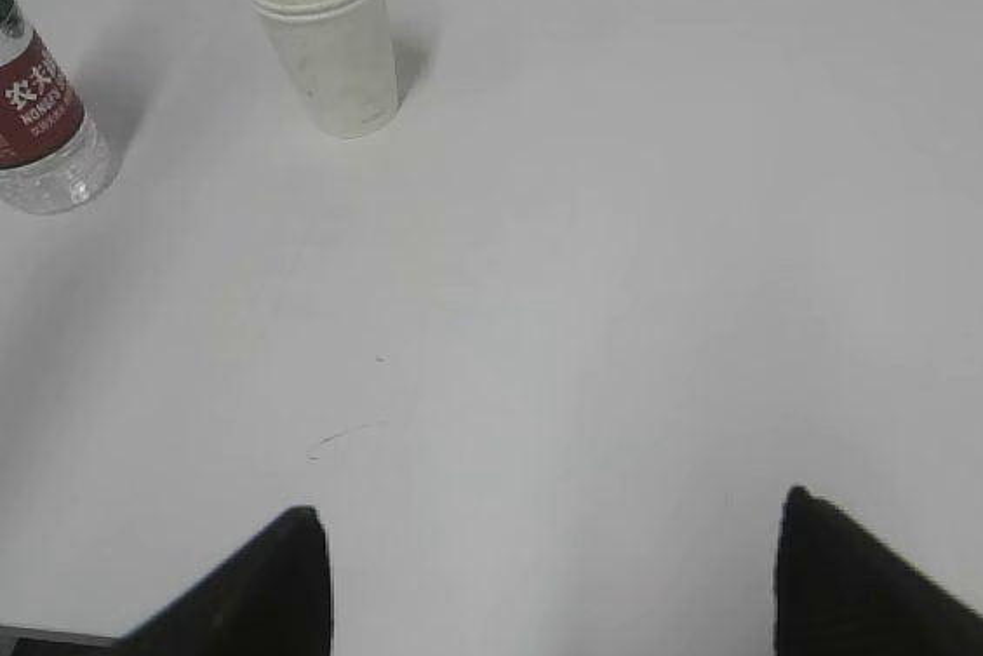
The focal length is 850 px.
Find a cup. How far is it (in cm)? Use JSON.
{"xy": [334, 60], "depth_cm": 45.4}
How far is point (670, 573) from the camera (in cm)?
34.1
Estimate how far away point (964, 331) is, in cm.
40.2
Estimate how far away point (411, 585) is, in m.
0.34
